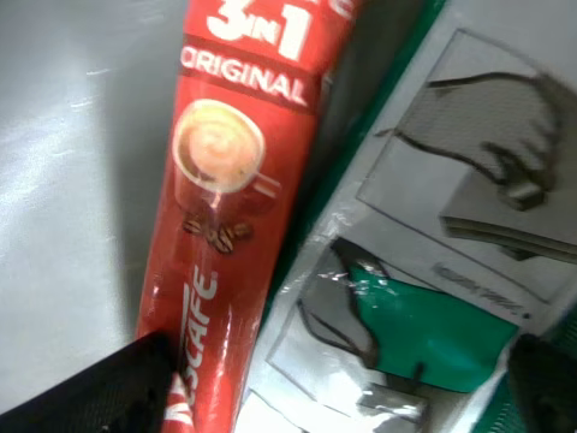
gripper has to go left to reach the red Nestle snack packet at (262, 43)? Yep.
